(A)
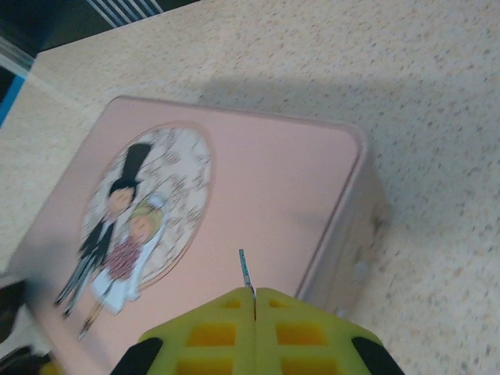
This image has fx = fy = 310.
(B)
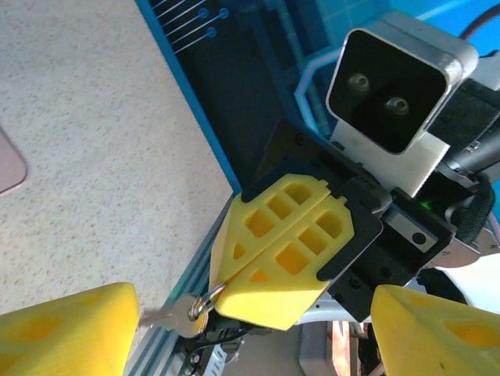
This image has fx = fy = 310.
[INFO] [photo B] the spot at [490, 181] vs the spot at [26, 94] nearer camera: The spot at [490, 181]
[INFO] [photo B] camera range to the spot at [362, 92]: 12.3 centimetres
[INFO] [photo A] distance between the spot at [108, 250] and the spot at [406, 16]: 30.7 centimetres
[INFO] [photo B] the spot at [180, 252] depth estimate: 49.2 centimetres
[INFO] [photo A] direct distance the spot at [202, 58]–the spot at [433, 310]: 35.0 centimetres
